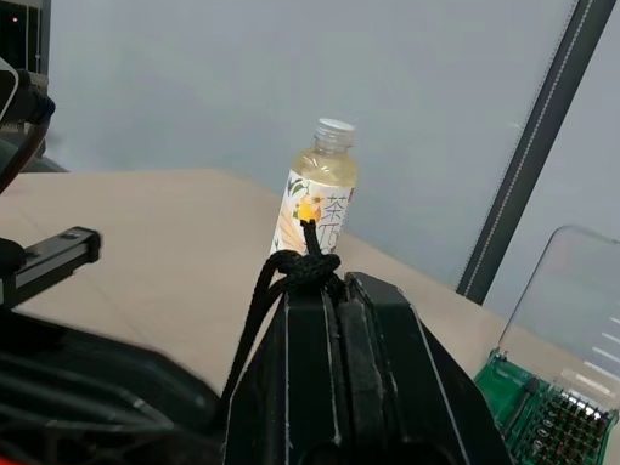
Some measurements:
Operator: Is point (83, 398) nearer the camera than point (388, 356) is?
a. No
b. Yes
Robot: a.
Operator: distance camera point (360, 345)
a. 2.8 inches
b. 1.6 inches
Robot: a.
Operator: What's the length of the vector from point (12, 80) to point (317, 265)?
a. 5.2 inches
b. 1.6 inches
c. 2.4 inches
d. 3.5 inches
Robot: d.
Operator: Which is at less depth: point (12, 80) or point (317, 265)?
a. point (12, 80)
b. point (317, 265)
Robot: b.
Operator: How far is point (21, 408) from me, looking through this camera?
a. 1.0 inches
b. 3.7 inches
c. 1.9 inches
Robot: b.
